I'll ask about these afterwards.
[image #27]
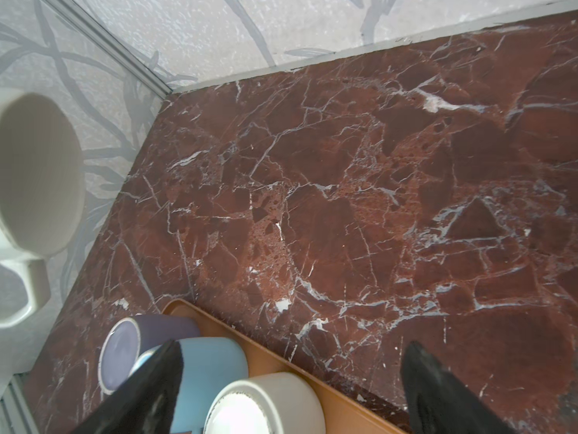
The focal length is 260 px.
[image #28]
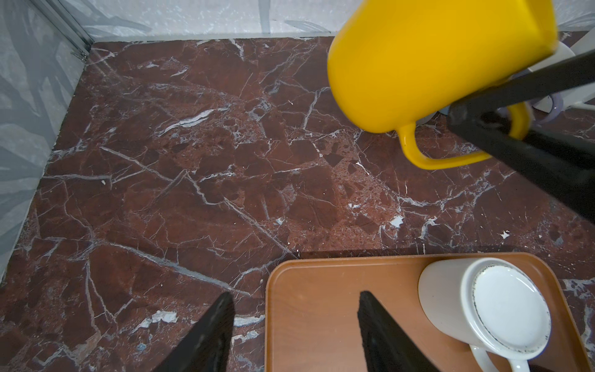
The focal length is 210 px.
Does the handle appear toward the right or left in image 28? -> right
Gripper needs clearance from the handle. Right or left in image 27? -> right
